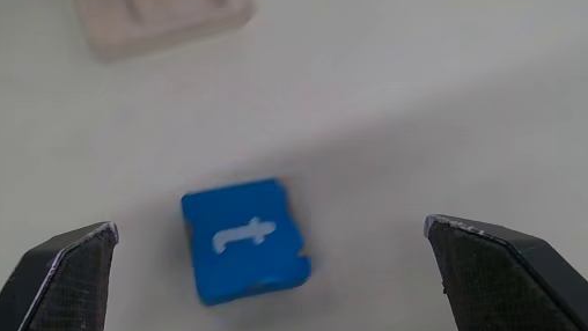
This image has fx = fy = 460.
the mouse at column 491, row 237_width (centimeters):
no mouse visible
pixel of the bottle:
not in view
